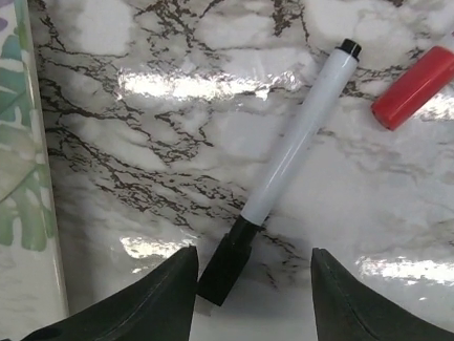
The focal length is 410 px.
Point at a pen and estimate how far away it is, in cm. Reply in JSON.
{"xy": [231, 256], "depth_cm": 15.0}
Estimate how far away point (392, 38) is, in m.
0.143
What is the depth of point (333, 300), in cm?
9.7
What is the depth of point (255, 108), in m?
0.150
